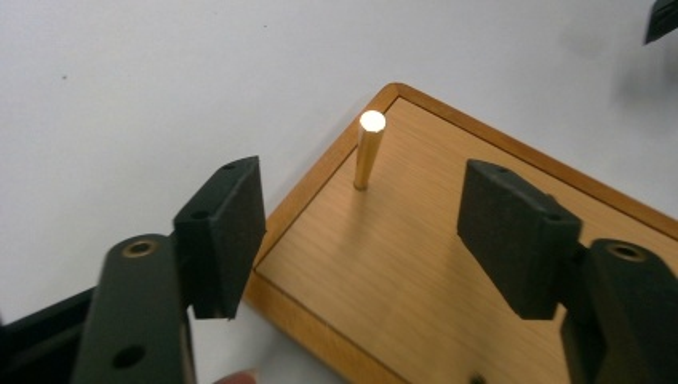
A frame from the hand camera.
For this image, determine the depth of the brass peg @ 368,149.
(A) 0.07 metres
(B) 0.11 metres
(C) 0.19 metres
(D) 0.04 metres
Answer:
B
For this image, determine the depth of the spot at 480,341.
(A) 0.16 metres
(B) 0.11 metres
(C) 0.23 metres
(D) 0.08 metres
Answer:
B
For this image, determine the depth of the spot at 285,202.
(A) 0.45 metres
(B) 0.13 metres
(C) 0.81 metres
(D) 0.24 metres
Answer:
B
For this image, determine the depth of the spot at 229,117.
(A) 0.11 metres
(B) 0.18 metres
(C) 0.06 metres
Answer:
B
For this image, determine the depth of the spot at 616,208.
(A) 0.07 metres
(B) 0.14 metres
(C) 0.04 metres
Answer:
B
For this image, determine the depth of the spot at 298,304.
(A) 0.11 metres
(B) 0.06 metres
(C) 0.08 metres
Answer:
A
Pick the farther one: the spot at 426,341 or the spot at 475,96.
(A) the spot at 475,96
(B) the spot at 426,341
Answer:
A
